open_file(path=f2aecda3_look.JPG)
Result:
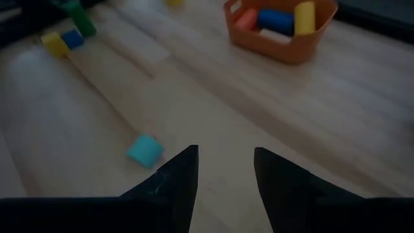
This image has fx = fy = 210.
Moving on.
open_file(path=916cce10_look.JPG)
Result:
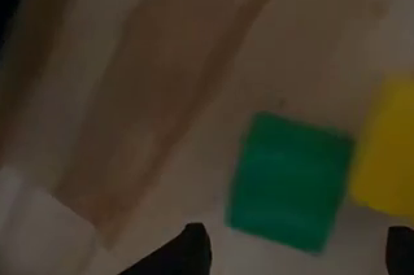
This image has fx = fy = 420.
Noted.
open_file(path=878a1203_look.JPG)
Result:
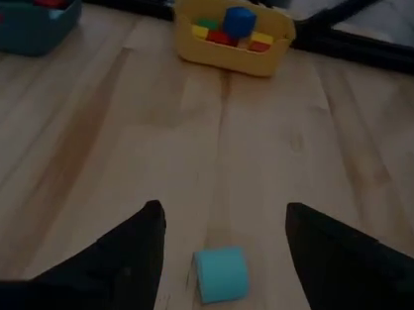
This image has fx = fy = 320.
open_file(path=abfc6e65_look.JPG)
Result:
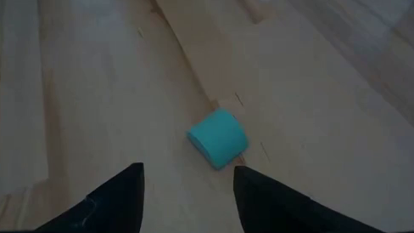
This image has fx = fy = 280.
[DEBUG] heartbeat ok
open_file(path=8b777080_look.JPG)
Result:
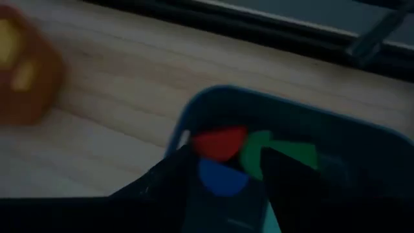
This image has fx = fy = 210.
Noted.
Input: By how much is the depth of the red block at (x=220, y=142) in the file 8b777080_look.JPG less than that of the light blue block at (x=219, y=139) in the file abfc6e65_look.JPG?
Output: 2.4cm.
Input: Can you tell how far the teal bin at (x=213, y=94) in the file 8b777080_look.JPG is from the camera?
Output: Roughly 14.6cm.
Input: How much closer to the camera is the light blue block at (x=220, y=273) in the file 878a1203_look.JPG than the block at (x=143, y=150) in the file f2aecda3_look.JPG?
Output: 4.1cm.
